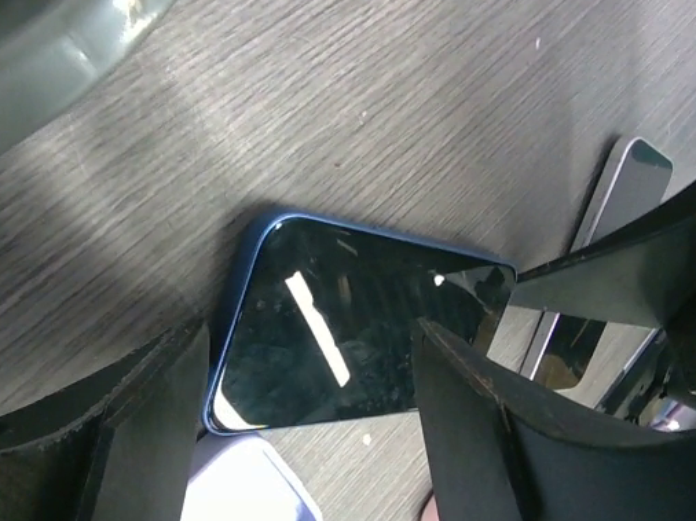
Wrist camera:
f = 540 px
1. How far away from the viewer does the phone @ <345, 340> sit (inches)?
Roughly 7in
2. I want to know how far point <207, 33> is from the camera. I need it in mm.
Roughly 126mm
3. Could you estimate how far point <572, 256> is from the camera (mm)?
Roughly 240mm
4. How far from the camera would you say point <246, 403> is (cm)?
Roughly 16cm
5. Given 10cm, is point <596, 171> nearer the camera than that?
No
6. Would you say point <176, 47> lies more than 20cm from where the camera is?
No
